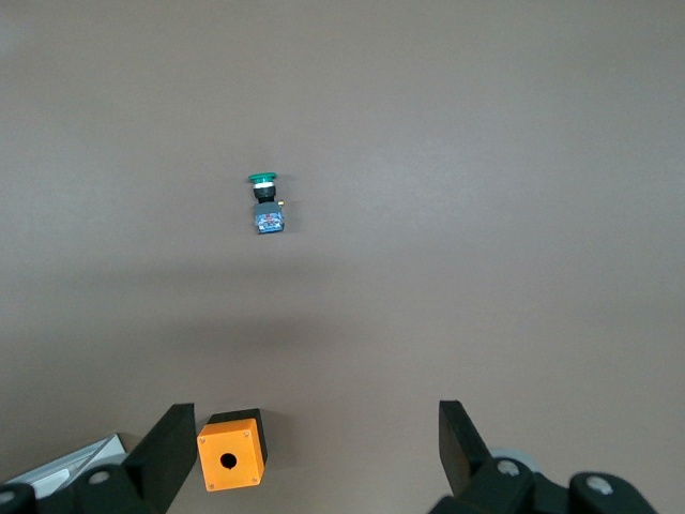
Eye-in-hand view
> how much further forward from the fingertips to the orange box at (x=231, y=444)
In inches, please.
About 13.9 in, forward only.
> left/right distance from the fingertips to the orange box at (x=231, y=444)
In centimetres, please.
About 13.4 cm left.
